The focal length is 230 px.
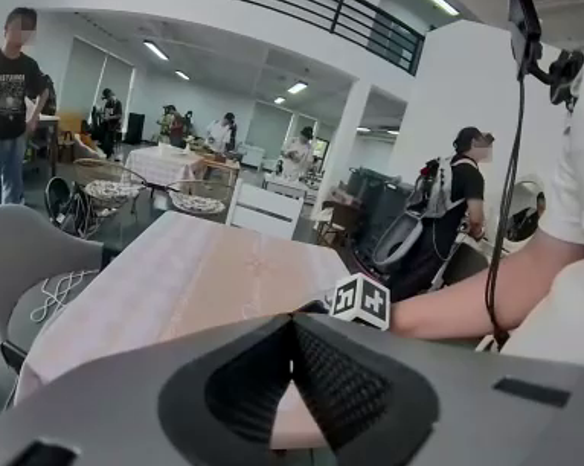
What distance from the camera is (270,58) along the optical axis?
3.279m

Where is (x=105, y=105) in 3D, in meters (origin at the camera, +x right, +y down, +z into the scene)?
(-3.720, -2.411, 3.386)

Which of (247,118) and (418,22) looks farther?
(247,118)

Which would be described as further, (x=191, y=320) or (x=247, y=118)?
(x=247, y=118)

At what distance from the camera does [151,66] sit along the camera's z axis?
4219 mm

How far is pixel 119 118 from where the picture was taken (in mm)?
3664

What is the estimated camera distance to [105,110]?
3422mm

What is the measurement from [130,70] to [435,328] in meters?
7.331

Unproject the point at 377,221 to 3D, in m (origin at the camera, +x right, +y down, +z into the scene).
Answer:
(0.990, -0.120, 2.579)

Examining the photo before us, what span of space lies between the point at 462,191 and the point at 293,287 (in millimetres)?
1318

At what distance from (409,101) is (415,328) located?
13.272ft

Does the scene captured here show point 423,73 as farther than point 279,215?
Yes

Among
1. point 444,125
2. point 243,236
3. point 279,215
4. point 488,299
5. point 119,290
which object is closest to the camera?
point 488,299

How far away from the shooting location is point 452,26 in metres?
2.217

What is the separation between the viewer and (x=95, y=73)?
10.886ft

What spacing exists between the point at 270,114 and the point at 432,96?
3685 mm

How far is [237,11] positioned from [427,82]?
2.973m

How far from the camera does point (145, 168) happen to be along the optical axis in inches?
77.17

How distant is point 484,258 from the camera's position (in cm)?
159.4

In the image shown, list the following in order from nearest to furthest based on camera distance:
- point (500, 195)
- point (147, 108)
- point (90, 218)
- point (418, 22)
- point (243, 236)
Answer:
point (243, 236) → point (90, 218) → point (500, 195) → point (418, 22) → point (147, 108)

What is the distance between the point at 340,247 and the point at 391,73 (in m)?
2.849

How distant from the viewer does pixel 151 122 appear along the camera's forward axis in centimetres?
486.6

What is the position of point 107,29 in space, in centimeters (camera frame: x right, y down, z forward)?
(-370.2, -387.7, 272.8)
